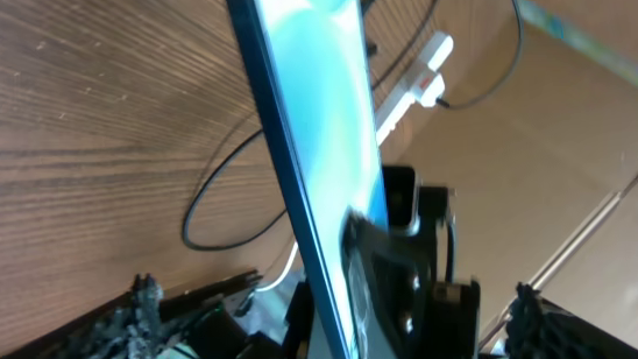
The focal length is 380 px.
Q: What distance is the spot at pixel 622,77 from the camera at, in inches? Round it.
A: roughly 33 inches
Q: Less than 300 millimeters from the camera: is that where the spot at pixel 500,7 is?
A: no
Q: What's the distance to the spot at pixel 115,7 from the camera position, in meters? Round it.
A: roughly 0.19 meters
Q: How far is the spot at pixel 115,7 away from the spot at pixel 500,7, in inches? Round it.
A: roughly 32 inches
